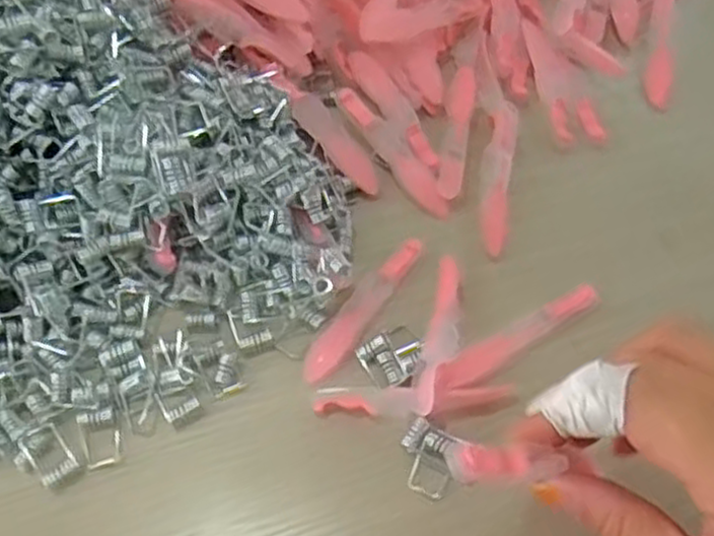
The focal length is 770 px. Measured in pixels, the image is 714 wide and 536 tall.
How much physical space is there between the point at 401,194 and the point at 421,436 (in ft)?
0.400

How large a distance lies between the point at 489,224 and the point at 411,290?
0.161 ft

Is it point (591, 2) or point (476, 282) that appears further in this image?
point (591, 2)

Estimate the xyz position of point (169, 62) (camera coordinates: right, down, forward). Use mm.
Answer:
(-85, -94, 358)

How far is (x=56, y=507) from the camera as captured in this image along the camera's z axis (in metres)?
0.294

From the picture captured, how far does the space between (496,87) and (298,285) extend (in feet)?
0.494

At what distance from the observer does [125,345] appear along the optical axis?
31.6 centimetres

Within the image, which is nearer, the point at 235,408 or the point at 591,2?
the point at 235,408

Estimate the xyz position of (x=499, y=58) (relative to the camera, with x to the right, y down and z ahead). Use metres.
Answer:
(0.074, -0.108, 0.397)

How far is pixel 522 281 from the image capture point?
341 mm

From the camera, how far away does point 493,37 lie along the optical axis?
404mm

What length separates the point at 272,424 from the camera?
312 mm

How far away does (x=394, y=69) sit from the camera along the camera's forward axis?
1.279 feet

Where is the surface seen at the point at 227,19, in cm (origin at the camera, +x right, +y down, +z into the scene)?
(-6.1, -11.7, 36.8)

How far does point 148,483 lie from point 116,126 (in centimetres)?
14.4

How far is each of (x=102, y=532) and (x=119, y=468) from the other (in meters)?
0.024

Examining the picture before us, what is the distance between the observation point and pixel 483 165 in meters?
0.363

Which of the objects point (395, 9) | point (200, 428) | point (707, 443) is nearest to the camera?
point (707, 443)

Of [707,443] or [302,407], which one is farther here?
[302,407]

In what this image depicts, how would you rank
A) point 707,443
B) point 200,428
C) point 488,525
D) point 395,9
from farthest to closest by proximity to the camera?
point 395,9
point 200,428
point 488,525
point 707,443

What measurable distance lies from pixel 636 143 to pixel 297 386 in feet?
0.687

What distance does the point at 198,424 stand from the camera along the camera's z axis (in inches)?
12.26

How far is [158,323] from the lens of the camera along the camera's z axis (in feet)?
1.100
